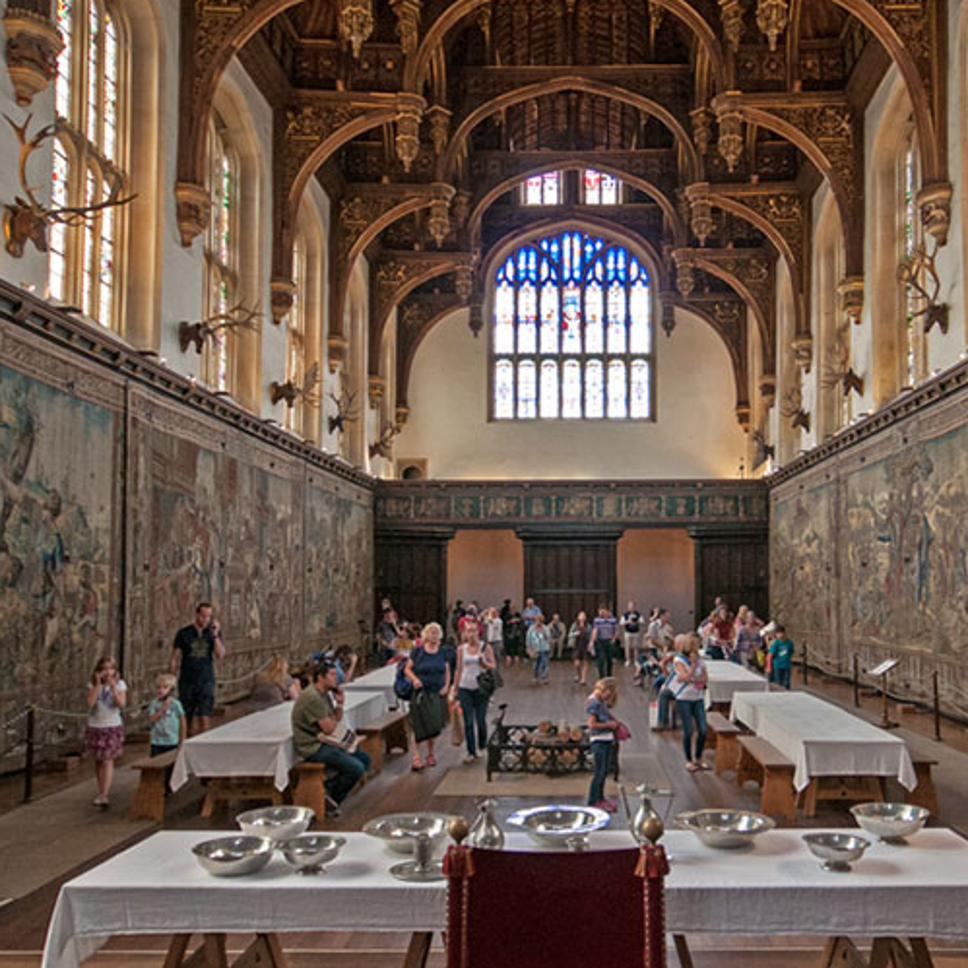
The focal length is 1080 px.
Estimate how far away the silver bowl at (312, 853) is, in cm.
410.2
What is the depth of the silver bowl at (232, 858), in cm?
410.2
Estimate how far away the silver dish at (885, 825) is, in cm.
441.8
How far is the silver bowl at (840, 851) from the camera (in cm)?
407.4
